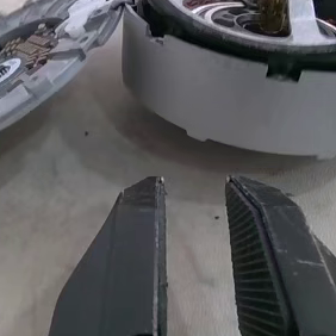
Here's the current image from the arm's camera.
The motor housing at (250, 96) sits 11.6cm from the camera.
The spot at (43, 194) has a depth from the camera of 13.9cm.
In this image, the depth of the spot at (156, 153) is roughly 14.5cm.
